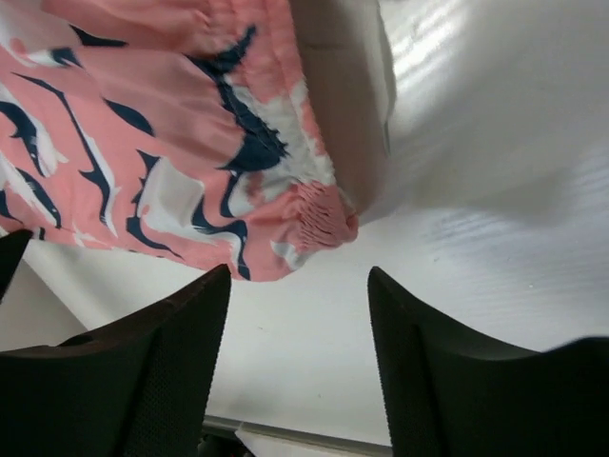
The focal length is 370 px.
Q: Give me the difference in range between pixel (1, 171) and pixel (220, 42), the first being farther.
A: roughly 291 mm
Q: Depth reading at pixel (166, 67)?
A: roughly 125 mm
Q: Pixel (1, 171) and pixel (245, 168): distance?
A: roughly 417 mm
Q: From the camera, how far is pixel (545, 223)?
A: roughly 131 mm
